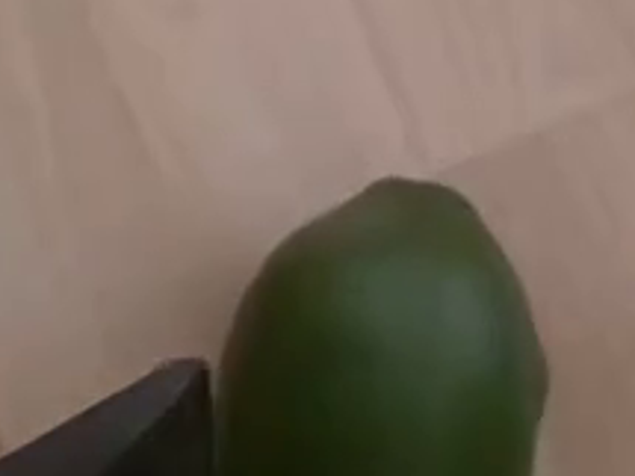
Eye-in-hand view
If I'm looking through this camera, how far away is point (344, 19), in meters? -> 0.171 m
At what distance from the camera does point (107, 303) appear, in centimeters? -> 17.5 cm
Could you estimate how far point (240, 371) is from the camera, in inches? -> 5.0 in
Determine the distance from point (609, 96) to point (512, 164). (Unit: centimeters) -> 2.1 cm
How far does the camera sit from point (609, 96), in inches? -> 6.5 in
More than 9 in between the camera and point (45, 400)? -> No
